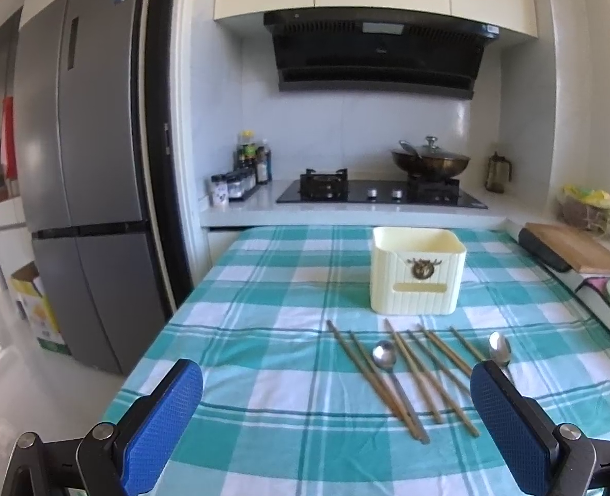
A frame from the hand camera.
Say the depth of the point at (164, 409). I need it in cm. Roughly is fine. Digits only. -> 8
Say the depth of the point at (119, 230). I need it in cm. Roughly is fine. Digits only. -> 103
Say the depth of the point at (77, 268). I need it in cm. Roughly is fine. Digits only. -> 113
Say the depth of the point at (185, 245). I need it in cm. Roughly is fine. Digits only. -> 101
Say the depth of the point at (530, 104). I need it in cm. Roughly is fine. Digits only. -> 97
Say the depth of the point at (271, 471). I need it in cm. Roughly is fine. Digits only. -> 27
